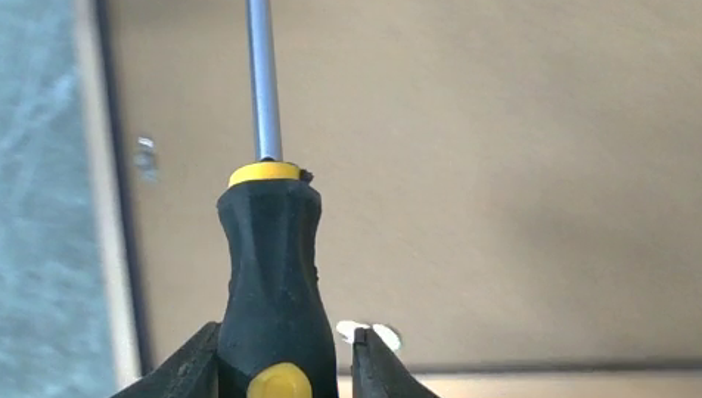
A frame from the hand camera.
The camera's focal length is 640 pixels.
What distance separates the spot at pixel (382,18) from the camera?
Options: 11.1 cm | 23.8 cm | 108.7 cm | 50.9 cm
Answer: 23.8 cm
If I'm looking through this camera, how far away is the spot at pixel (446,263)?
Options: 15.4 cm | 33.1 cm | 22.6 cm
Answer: 22.6 cm
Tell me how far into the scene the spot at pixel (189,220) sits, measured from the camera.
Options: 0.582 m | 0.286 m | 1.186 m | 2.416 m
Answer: 0.286 m
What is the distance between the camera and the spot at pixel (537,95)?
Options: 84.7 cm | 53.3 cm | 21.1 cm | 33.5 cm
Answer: 21.1 cm
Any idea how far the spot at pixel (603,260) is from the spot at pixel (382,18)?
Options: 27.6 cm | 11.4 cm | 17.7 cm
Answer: 11.4 cm
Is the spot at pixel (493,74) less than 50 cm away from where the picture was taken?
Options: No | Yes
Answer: Yes
